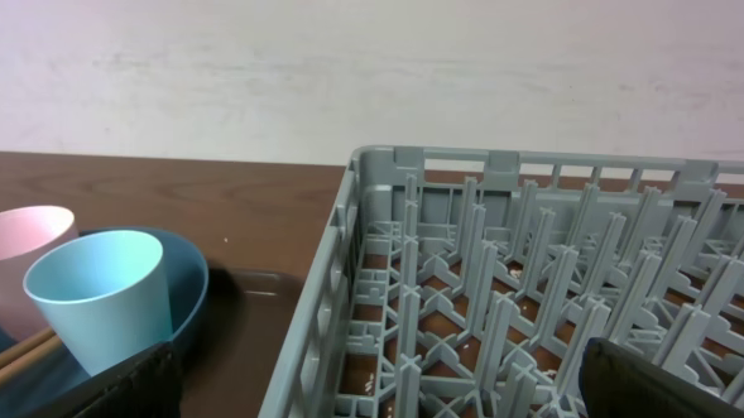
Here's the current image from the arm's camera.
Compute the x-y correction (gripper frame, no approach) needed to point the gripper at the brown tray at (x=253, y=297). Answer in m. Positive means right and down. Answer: [-0.106, 0.137]
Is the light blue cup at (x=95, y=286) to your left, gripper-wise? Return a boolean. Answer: true
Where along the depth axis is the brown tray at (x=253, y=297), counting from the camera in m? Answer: 0.362
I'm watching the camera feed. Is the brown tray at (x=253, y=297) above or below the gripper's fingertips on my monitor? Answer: above
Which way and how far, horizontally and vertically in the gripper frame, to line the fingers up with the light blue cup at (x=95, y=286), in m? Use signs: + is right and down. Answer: [-0.194, 0.085]
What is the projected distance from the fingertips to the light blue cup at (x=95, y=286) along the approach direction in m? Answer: 0.168
